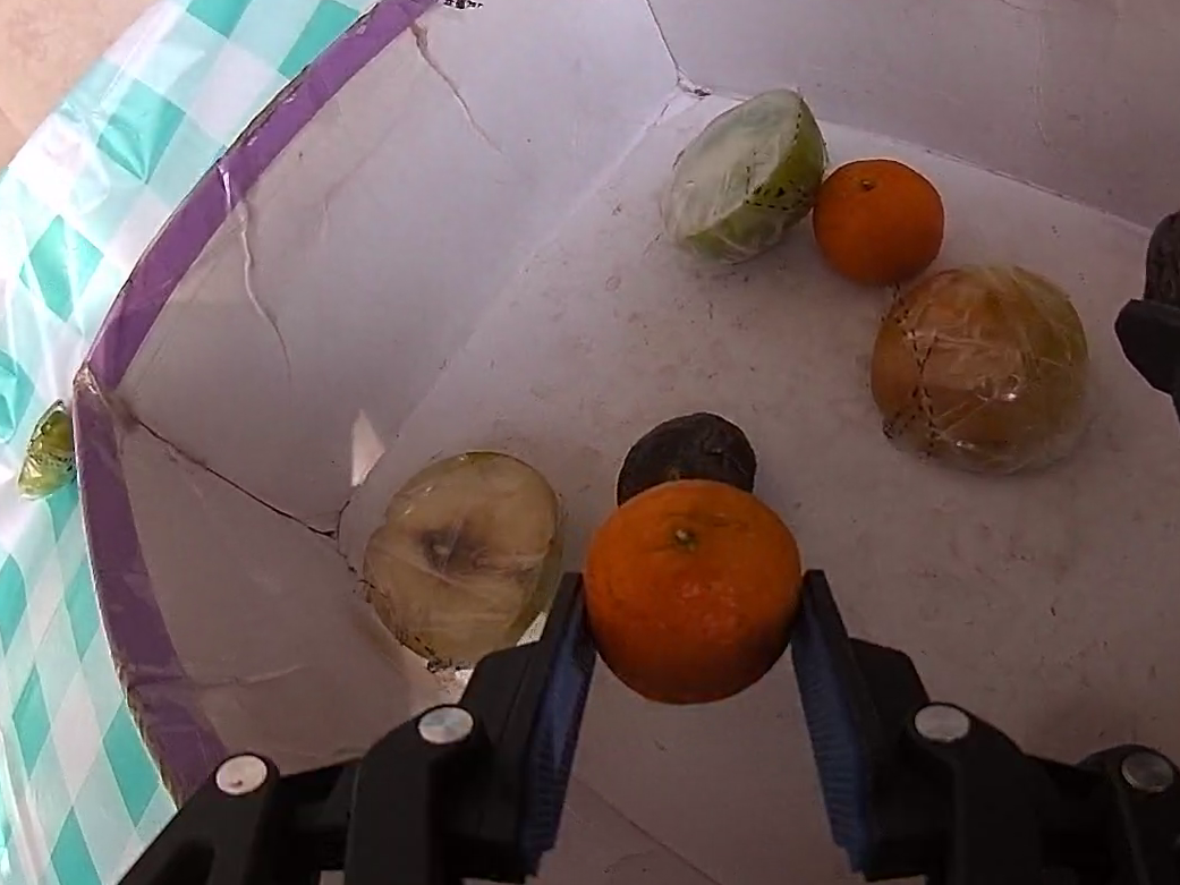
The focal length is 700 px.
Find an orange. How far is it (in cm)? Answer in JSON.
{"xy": [694, 575], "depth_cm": 10.0}
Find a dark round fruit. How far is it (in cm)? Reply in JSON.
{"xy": [694, 447], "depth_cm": 17.6}
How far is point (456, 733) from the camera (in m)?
0.074
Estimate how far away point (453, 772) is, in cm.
7.0
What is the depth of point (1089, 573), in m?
0.154
